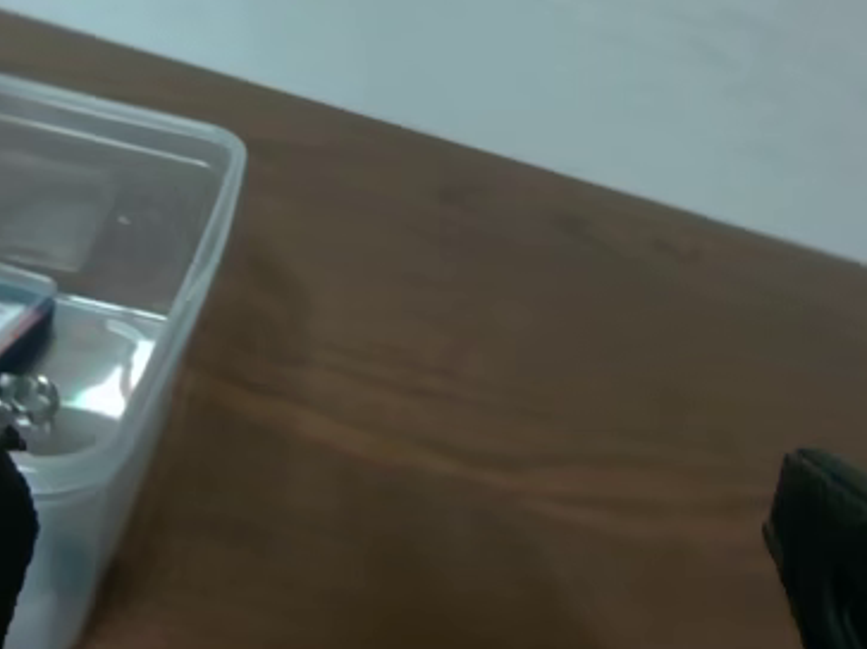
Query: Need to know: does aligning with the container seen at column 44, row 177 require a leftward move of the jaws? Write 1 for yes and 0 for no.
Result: 1
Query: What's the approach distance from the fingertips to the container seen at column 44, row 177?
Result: Roughly 24.1cm.
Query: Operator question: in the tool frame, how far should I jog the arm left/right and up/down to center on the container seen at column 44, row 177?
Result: 15.3cm to the left, then 4.7cm down.
